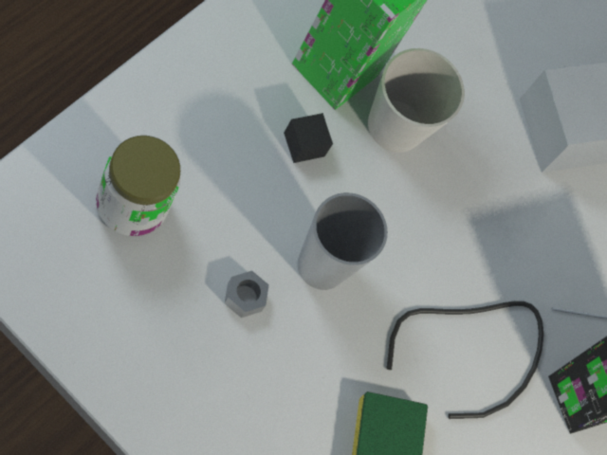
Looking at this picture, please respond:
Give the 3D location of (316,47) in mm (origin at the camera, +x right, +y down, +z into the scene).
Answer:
(13, -184, 1656)

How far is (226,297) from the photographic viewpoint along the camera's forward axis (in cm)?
160.3

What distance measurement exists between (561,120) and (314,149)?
26.0 cm

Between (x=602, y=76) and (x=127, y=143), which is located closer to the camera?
(x=127, y=143)

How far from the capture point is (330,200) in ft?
5.090

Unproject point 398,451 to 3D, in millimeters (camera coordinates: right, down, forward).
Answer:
(93, 218, 1571)

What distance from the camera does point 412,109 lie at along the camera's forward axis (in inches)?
68.06

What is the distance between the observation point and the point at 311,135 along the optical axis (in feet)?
5.429

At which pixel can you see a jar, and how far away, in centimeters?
[138,185], 152.3 centimeters

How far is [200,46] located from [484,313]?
1.334ft

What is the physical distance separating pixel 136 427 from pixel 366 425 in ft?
0.732

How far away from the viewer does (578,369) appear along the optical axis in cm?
159.7

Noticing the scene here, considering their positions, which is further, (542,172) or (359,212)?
(542,172)

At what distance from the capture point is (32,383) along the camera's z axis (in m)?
2.324

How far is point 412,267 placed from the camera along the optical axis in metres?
1.669

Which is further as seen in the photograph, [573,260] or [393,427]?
[573,260]

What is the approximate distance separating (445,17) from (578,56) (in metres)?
0.158

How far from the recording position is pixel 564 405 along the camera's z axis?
1.642 m
